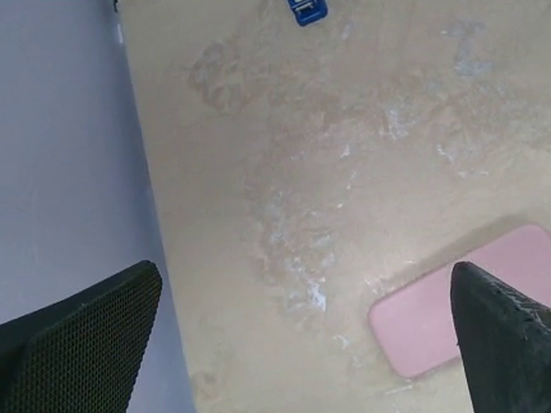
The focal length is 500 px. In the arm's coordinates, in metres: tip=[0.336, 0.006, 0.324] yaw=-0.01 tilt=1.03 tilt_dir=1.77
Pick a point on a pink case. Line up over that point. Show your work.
Pink case: at (411, 320)
Spot straight below the gripper: (428, 272)
Gap right in the picture ≈ -0.017 m
Gap up in the picture ≈ -0.042 m
Picture right, in the arm's axes = (cos(yaw), sin(yaw)) = (cos(-0.01), sin(-0.01)) = (1.000, -0.010)
Picture up, in the arm's axes = (-sin(yaw), cos(yaw)) = (0.010, 1.000)
Move = gap right × picture right + gap up × picture up = -0.017 × (1.000, -0.010) + (-0.042) × (0.010, 1.000) = (-0.017, -0.042) m
Goal = tip + move = (0.336, 0.006) + (-0.017, -0.042) = (0.319, -0.036) m
Distance to move = √((-0.017)² + (-0.042)²) = 0.045 m
Lined up before moving (within 0.02 m)? 0.045 ≥ 0.02, so no
